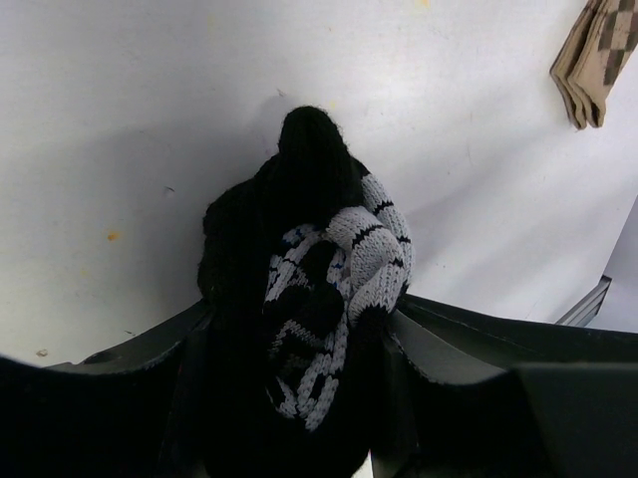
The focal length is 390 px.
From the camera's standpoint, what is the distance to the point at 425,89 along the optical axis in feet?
0.57

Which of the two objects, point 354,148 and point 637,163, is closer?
point 354,148

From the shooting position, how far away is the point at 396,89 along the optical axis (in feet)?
0.54

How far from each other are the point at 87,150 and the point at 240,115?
0.05 metres

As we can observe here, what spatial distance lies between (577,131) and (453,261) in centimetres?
14.9

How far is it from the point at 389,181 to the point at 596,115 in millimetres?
185

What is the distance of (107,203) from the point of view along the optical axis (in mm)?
113

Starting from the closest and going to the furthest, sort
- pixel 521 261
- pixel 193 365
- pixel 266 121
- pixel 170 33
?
pixel 193 365 < pixel 170 33 < pixel 266 121 < pixel 521 261

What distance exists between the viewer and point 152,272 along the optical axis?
0.430 feet

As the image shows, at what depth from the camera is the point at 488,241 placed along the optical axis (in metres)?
0.28

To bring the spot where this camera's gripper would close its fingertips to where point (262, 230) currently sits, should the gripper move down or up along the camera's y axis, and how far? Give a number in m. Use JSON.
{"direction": "up", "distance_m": 0.021}

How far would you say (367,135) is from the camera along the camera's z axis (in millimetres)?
165

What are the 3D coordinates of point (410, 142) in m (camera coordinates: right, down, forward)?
(0.043, -0.046, 0.183)

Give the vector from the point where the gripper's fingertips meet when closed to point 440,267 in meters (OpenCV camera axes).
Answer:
(0.085, -0.001, 0.101)

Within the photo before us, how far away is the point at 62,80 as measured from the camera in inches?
3.74

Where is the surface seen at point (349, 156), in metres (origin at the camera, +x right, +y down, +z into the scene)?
(0.009, -0.025, 0.115)

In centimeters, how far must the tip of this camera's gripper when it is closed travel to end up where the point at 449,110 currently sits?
11.5

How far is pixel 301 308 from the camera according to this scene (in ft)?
0.35

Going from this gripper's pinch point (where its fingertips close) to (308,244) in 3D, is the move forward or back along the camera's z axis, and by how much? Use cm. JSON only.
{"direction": "back", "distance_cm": 3.7}

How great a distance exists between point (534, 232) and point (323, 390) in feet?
0.96

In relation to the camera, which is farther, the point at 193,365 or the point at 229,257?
the point at 229,257

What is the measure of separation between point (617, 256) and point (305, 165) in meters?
0.64

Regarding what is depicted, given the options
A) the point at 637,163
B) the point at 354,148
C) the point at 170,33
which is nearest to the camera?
the point at 170,33

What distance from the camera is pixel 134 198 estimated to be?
0.385 feet

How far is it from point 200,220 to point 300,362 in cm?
6.1

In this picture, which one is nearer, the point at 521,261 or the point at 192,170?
the point at 192,170

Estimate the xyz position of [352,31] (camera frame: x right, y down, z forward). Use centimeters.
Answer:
(1.2, -7.5, 13.9)
